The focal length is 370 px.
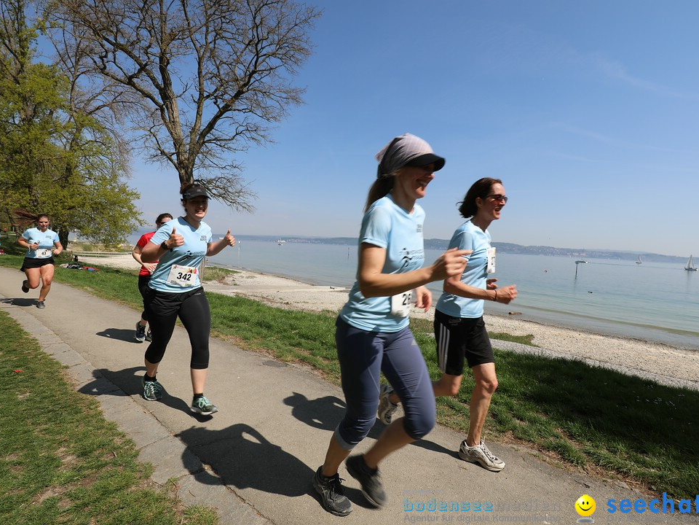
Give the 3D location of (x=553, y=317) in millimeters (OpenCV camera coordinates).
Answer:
(11436, 3085, 20872)

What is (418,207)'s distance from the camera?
85.7 inches

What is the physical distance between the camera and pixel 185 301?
3505 millimetres

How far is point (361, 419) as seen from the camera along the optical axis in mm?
2086

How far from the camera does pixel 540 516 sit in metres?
2.32

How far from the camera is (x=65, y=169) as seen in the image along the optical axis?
762 inches

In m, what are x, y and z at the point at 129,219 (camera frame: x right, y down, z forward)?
(-11.86, -2.34, 20.13)

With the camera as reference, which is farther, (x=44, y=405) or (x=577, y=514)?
(x=44, y=405)

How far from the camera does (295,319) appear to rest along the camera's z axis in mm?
7993

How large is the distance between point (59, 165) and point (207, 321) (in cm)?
2103

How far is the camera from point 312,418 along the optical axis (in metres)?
3.49

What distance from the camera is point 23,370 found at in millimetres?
4169

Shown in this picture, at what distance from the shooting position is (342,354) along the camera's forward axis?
80.1 inches

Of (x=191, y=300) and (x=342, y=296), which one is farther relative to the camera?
(x=342, y=296)

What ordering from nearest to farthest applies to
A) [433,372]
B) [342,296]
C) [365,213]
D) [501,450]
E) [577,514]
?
1. [365,213]
2. [577,514]
3. [501,450]
4. [433,372]
5. [342,296]

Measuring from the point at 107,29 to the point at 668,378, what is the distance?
21848 mm

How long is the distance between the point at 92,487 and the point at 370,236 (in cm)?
226

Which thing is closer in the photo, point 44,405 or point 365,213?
point 365,213

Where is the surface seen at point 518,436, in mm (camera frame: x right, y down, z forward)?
(1529, 1566, 3355)

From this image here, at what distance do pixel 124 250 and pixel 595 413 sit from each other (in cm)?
5803

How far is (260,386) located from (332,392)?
814 millimetres

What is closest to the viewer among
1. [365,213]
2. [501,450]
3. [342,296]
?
[365,213]

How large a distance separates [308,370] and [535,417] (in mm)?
2674
